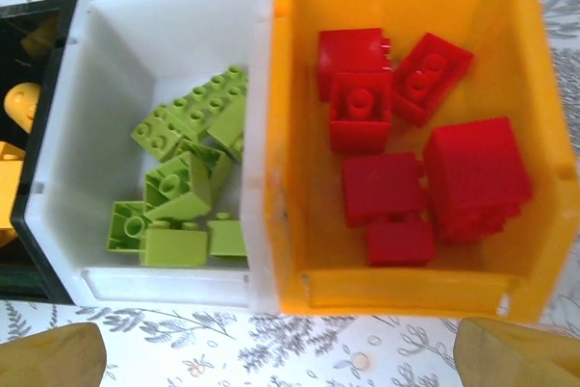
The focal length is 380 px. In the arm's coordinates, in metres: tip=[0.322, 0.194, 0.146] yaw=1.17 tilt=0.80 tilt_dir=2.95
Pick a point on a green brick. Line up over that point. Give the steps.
Green brick: at (177, 188)
Where the gripper would land: (327, 332)
Gap right in the picture ≈ -0.071 m
Gap up in the picture ≈ 0.075 m
Picture right, in the arm's axes = (cos(yaw), sin(yaw)) = (cos(1.17), sin(1.17)) = (0.390, 0.921)
Picture up, in the arm's axes = (-sin(yaw), cos(yaw)) = (-0.921, 0.390)
Move = gap right × picture right + gap up × picture up = -0.071 × (0.390, 0.921) + 0.075 × (-0.921, 0.390) = (-0.097, -0.036) m
New position = tip + move = (0.322, 0.194) + (-0.097, -0.036) = (0.225, 0.158) m
Distance to move = √((-0.097)² + (-0.036)²) = 0.103 m
Already lined up (within 0.02 m)? 0.103 ≥ 0.02, so no
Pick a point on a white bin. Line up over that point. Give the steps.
White bin: at (144, 43)
Where the gripper would land: (327, 332)
Gap right in the picture ≈ -0.105 m
Gap up in the picture ≈ 0.183 m
Picture right, in the arm's axes = (cos(yaw), sin(yaw)) = (cos(1.17), sin(1.17)) = (0.390, 0.921)
Picture up, in the arm's axes = (-sin(yaw), cos(yaw)) = (-0.921, 0.390)
Move = gap right × picture right + gap up × picture up = -0.105 × (0.390, 0.921) + 0.183 × (-0.921, 0.390) = (-0.209, -0.025) m
New position = tip + move = (0.322, 0.194) + (-0.209, -0.025) = (0.113, 0.169) m
Distance to move = √((-0.209)² + (-0.025)²) = 0.210 m
Already lined up (within 0.02 m)? 0.210 ≥ 0.02, so no
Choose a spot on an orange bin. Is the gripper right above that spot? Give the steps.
Orange bin: at (482, 7)
Where the gripper would land: (327, 332)
Gap right in the picture ≈ 0.098 m
Gap up in the picture ≈ 0.160 m
Picture right, in the arm's axes = (cos(yaw), sin(yaw)) = (cos(1.17), sin(1.17)) = (0.390, 0.921)
Picture up, in the arm's axes = (-sin(yaw), cos(yaw)) = (-0.921, 0.390)
Move = gap right × picture right + gap up × picture up = 0.098 × (0.390, 0.921) + 0.160 × (-0.921, 0.390) = (-0.109, 0.153) m
New position = tip + move = (0.322, 0.194) + (-0.109, 0.153) = (0.213, 0.347) m
Distance to move = √((-0.109)² + 0.153²) = 0.188 m
Lined up (within 0.02 m)? 0.188 ≥ 0.02, so no
